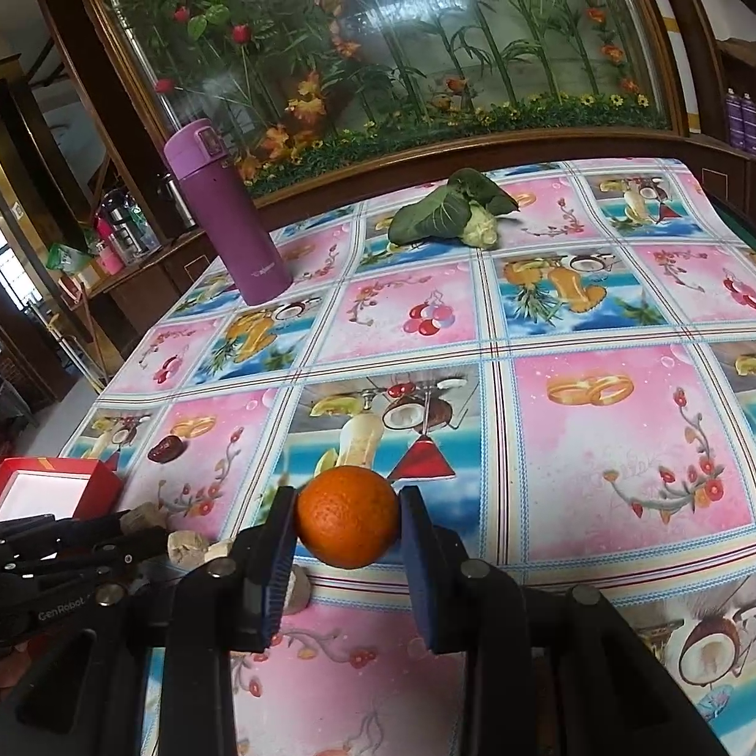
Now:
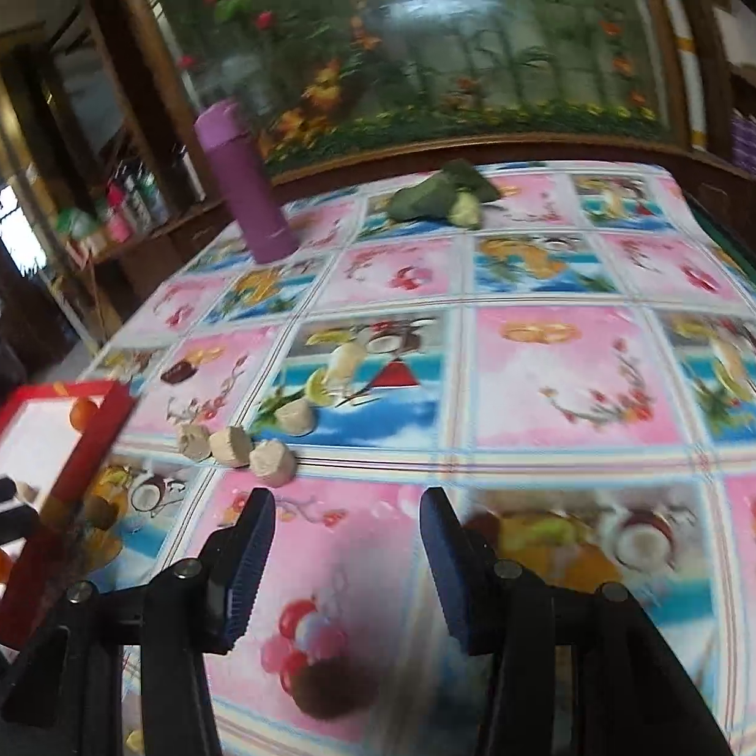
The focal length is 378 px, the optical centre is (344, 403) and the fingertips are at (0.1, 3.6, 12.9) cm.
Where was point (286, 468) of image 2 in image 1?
[300, 590]
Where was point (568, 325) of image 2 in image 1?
[621, 377]
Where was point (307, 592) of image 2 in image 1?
[339, 742]
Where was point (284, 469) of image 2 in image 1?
[298, 592]
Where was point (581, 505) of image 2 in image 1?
[649, 623]
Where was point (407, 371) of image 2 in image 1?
[438, 455]
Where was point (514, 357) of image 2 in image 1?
[566, 428]
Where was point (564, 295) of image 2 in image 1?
[610, 334]
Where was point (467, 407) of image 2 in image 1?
[517, 505]
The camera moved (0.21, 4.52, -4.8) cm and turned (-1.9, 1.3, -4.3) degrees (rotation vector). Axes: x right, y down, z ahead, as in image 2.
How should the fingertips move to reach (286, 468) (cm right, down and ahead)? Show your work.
Same point in image 1: (300, 590)
Lens distortion: too large to triangulate
Depth by eye ≈ 20.2 cm
Right of the camera = (x − centre x) × depth / focal length = (286 − 344) × 20.2 / 378 = -3.1 cm
Down from the camera = (y − centre y) × depth / focal length = (468 − 403) × 20.2 / 378 = 3.5 cm
From the fingertips = (right, down, depth) − fingertips = (-3.1, 3.5, 20.2) − (0.1, 3.6, 12.9) = (-3.2, -0.1, 7.3) cm
Would closing now pinch that exact spot? no
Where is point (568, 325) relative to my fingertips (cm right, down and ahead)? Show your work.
Same point in image 1: (621, 377)
Lens distortion: too large to triangulate
Depth by eye ≈ 22.8 cm
Right of the camera ≈ 15.7 cm
Down from the camera ≈ -5.5 cm
From the fingertips = (right, down, depth) − fingertips = (15.7, -5.5, 22.8) − (0.1, 3.6, 12.9) = (15.6, -9.1, 9.9) cm
Would closing now pinch that exact spot? no
